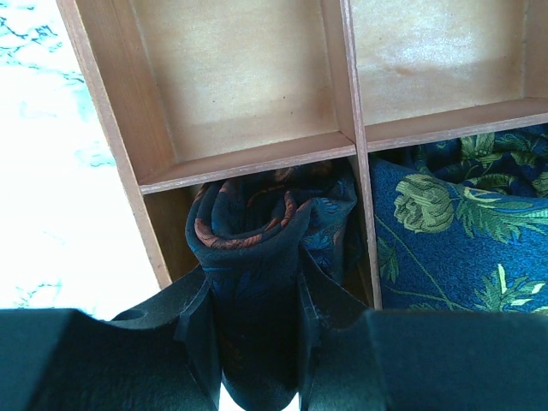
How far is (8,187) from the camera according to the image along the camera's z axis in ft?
0.59

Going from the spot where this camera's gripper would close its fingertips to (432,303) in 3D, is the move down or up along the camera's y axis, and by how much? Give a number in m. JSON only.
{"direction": "down", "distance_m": 0.020}

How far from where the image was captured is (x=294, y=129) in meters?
0.16

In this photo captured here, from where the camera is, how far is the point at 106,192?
178 millimetres

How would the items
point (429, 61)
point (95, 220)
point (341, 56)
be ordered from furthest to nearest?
1. point (95, 220)
2. point (429, 61)
3. point (341, 56)

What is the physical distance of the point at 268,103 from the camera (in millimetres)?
160

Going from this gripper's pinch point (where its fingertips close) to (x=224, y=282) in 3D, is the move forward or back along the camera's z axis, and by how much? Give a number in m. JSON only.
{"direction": "back", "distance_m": 0.054}

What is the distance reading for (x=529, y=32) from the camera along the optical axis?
14.4cm

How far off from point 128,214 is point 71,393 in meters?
0.17

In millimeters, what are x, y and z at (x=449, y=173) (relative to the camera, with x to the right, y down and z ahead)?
(76, -16, 147)

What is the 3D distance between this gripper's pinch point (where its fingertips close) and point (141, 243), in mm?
79

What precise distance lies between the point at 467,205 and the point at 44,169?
203mm

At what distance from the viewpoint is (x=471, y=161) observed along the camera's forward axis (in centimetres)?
14.8

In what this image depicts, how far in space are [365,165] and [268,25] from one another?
7.8 cm

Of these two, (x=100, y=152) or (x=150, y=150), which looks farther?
(x=100, y=152)

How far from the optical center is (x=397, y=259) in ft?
0.46

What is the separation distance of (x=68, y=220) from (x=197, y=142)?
0.09m

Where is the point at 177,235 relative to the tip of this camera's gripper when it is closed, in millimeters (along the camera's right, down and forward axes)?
(-38, -7, 3)

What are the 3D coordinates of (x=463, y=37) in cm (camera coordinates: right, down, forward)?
(8.2, -7.6, 14.6)

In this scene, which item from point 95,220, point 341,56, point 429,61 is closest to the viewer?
point 341,56

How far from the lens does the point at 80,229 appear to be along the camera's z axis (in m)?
0.19

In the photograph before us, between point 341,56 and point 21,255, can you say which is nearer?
point 341,56

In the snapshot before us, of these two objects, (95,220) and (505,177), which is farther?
(95,220)

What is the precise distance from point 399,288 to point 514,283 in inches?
1.70

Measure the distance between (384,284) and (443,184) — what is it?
0.05 meters

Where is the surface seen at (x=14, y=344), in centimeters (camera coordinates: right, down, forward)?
(-2.5, 1.3, 3.2)

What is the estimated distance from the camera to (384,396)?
0.03 m
